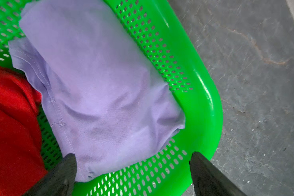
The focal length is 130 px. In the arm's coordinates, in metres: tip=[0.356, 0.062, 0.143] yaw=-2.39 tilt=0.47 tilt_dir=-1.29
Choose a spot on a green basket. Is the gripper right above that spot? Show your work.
Green basket: at (201, 96)
Spot straight below the gripper: (119, 127)
Gap right in the picture ≈ 0.091 m
Gap up in the picture ≈ 0.038 m
Picture right, in the arm's axes = (cos(yaw), sin(yaw)) = (cos(-2.39), sin(-2.39)) = (-0.731, -0.683)
Picture up, in the arm's axes = (-sin(yaw), cos(yaw)) = (0.683, -0.731)
Move = gap right × picture right + gap up × picture up = 0.091 × (-0.731, -0.683) + 0.038 × (0.683, -0.731) = (-0.041, -0.090) m
Target = tip + move = (0.356, 0.062) + (-0.041, -0.090) = (0.315, -0.028) m
Length of the move = √((-0.041)² + (-0.090)²) = 0.099 m
Lined up (within 0.02 m)? 0.099 ≥ 0.02, so no
